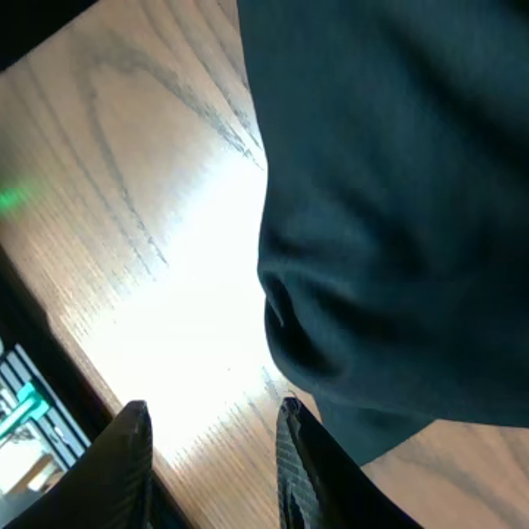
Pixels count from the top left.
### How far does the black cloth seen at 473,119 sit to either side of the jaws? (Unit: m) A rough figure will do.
right by 0.07 meters

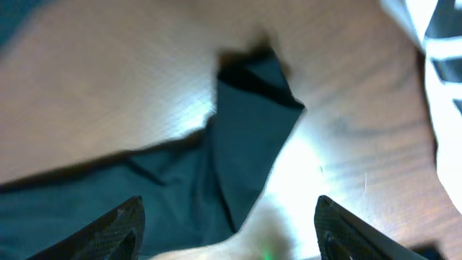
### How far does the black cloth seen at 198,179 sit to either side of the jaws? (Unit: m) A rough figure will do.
left by 0.03 meters

